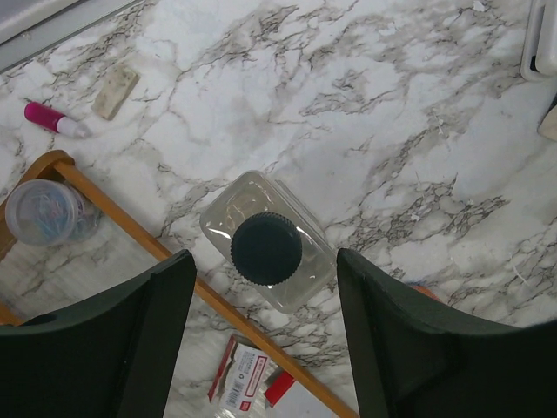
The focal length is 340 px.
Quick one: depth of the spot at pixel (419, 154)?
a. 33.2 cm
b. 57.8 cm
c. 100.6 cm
a. 33.2 cm
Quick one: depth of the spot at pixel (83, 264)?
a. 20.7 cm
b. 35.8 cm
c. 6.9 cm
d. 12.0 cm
b. 35.8 cm
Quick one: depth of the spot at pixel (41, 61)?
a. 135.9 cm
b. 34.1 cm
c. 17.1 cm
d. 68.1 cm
b. 34.1 cm
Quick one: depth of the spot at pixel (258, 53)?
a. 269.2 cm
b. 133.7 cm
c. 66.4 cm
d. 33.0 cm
d. 33.0 cm
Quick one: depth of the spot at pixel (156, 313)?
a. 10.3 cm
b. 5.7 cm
a. 10.3 cm
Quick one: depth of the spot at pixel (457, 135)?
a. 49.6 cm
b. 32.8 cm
b. 32.8 cm
